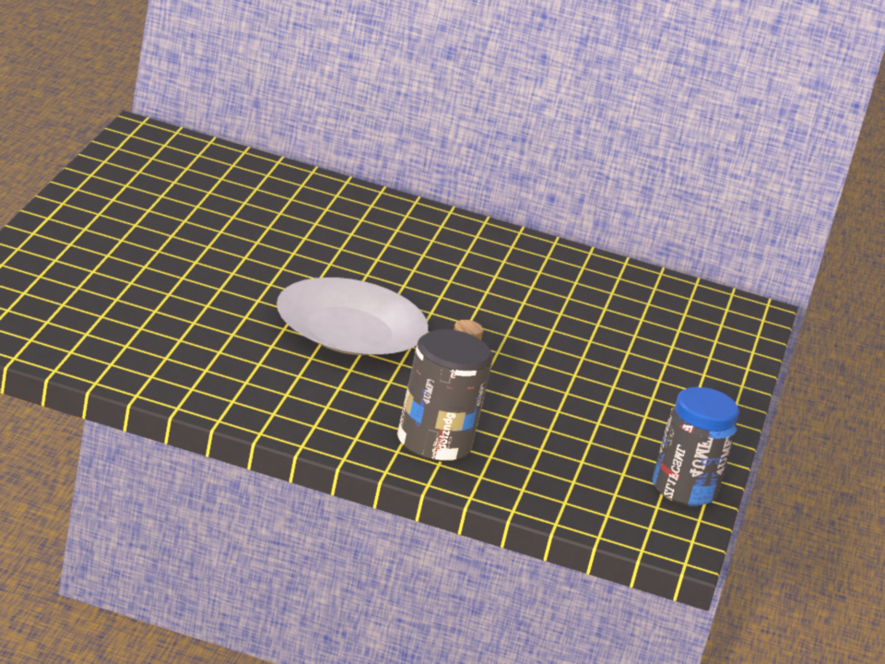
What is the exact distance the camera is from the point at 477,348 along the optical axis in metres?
2.452

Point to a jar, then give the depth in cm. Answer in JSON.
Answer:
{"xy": [696, 446], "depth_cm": 245.0}

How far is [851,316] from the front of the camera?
468.2 centimetres

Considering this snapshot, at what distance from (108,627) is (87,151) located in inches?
30.56

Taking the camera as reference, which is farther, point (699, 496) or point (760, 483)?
point (760, 483)

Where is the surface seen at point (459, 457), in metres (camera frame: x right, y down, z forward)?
(0.016, 0.122, 2.472)

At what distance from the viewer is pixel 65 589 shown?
3.442 meters

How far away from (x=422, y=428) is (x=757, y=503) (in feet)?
5.463

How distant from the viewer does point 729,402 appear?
247.2cm

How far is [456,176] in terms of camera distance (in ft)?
9.982

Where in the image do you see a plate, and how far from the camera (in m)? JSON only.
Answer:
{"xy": [351, 315], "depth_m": 2.685}

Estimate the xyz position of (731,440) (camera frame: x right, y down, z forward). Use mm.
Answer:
(279, 104, 2463)

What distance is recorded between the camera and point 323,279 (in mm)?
2709

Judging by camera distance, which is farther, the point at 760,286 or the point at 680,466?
the point at 760,286

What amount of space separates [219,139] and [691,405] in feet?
2.651

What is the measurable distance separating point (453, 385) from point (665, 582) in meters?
0.272

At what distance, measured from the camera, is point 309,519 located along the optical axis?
10.824 ft

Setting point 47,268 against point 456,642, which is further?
point 456,642

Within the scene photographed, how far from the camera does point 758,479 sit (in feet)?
13.431
